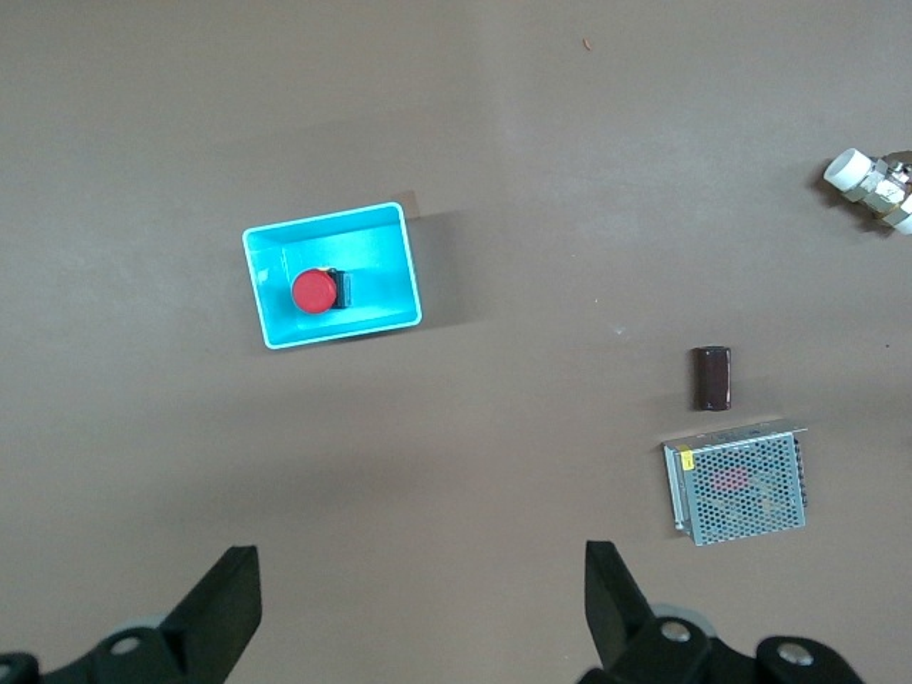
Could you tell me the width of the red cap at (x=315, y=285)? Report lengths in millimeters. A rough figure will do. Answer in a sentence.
The breadth of the red cap at (x=315, y=285) is about 37 mm.

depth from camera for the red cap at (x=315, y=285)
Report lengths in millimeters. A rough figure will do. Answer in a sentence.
The depth of the red cap at (x=315, y=285) is 484 mm.

